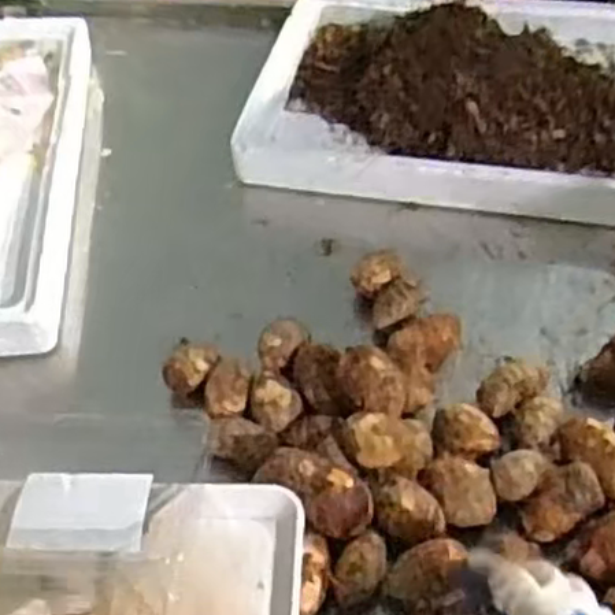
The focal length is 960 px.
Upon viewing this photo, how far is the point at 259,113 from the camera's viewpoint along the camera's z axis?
3.305ft

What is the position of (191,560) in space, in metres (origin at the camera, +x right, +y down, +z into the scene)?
(-0.068, 0.149, 0.549)

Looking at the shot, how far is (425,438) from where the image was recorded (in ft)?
2.321

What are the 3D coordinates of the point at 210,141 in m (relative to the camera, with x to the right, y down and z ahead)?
(-0.104, -0.173, 1.046)

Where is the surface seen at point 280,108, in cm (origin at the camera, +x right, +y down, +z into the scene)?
(-2.9, -20.1, 101.6)

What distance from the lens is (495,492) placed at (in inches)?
26.61

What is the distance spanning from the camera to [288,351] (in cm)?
79.4

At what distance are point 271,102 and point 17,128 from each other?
0.260 m

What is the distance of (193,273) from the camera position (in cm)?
90.7

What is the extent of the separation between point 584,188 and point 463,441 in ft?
1.013

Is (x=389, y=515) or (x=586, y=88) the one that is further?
(x=586, y=88)

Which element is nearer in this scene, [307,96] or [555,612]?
[555,612]

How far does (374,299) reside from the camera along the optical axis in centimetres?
84.3

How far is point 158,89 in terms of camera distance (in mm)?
1108

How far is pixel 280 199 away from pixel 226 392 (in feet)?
0.936

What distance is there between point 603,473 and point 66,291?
1.632 ft

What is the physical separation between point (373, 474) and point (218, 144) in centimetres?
48.3

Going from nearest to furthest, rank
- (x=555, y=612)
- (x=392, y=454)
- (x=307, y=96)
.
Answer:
(x=555, y=612), (x=392, y=454), (x=307, y=96)

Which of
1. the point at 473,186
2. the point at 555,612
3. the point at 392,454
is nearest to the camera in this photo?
the point at 555,612

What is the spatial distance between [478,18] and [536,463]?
0.489 metres

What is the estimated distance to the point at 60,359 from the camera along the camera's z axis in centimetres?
85.4

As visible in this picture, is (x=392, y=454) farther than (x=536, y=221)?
No

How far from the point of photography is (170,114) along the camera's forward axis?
107.8 centimetres
